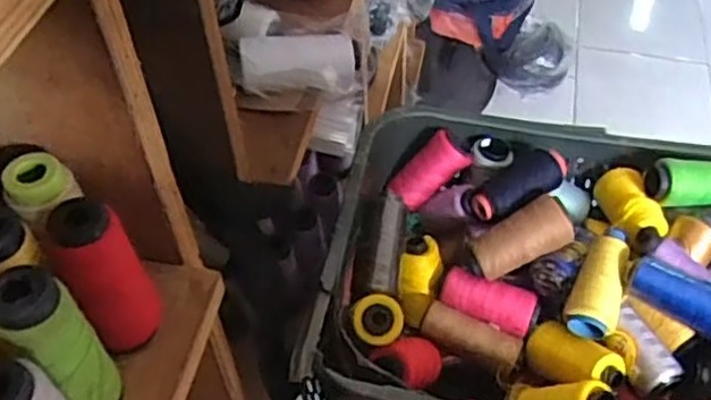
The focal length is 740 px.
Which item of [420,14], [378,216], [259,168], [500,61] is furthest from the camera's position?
[500,61]

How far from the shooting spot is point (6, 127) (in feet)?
1.476

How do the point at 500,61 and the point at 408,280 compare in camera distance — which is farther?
the point at 500,61

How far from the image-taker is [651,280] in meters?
0.725

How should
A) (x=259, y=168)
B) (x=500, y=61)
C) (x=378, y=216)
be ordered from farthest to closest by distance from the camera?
(x=500, y=61), (x=378, y=216), (x=259, y=168)

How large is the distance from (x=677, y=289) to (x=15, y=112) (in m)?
0.596

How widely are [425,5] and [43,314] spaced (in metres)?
0.990

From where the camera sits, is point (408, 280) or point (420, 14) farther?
point (420, 14)

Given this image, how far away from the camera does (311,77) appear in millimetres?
639

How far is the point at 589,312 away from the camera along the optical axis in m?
0.723

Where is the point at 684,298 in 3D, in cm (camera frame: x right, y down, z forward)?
(32.4, 9.8, 70.9)

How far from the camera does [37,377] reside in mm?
365

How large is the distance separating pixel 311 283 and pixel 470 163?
0.227 meters

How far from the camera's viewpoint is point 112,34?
0.386m

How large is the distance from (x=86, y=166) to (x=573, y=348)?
0.511 metres

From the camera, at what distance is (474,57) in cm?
185.0

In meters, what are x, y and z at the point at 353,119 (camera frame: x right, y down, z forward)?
(-0.002, -0.099, 0.912)

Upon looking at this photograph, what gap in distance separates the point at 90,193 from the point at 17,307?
4.67 inches

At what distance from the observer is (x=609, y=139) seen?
85.5cm

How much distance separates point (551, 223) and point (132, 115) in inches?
19.19

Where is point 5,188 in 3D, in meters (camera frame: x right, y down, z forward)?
(-0.191, -0.007, 0.427)

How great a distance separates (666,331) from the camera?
2.429ft

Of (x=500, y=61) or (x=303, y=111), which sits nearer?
(x=303, y=111)
